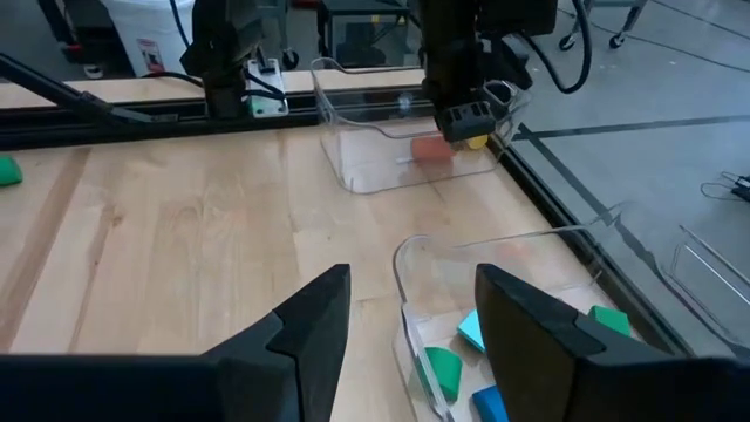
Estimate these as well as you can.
the blue block at x=488, y=400 z-depth = 284 millimetres
the blue block at x=488, y=400 vertical misalignment, end effector frame = Down: 175 millimetres
the blue block at x=488, y=400 side relative to gripper (left/right) = Right
